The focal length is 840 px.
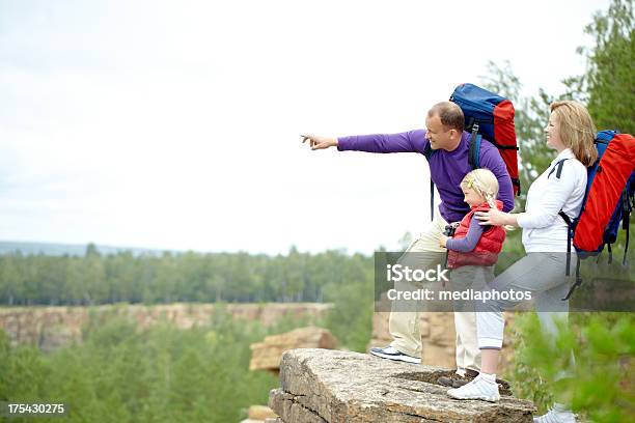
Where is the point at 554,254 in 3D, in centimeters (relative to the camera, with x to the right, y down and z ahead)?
(158, 29, 562)

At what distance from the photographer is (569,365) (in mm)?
3570

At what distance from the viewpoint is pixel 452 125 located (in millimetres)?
6164

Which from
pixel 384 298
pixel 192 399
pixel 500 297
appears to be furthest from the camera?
pixel 192 399

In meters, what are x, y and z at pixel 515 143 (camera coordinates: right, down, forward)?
(1.48, -0.51, 6.30)

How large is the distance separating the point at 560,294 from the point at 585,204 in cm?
67

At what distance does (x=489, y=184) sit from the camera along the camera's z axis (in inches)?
234

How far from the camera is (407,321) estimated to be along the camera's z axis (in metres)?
6.99

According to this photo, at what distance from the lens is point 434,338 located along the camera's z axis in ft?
74.0

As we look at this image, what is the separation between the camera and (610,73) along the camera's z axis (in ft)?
52.0

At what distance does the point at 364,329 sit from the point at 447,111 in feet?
177

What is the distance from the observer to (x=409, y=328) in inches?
279

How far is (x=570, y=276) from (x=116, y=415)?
4565 cm

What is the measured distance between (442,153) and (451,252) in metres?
0.78

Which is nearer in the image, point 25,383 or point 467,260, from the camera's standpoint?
point 467,260

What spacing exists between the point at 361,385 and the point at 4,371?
2074 inches

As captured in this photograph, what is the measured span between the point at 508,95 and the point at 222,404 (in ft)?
108

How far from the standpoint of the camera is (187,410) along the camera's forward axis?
5062 cm

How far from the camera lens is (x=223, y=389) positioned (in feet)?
165

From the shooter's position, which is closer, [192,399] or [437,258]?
[437,258]

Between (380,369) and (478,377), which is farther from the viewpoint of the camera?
(380,369)

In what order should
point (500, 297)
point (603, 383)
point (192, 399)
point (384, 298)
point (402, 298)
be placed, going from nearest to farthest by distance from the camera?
point (603, 383)
point (500, 297)
point (402, 298)
point (384, 298)
point (192, 399)

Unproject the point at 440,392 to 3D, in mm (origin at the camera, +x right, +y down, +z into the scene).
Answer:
(938, 1381, 6441)
